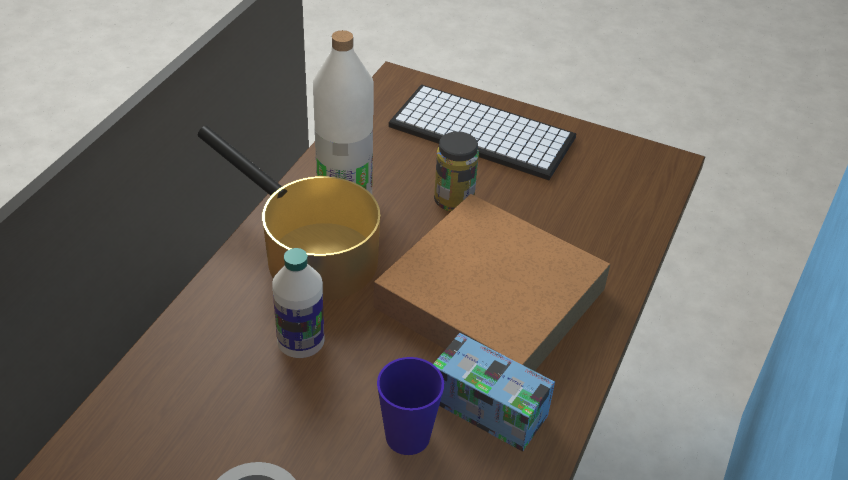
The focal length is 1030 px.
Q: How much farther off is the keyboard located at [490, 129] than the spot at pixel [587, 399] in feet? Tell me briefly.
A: About 1.3 feet.
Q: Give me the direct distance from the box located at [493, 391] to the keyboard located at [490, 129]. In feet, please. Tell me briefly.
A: Somewhere around 2.0 feet.
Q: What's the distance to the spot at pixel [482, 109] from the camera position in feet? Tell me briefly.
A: Roughly 6.0 feet from the viewpoint.
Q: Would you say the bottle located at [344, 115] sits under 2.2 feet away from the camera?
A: no
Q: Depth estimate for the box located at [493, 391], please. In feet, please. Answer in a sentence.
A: The box located at [493, 391] sits about 4.2 feet away.
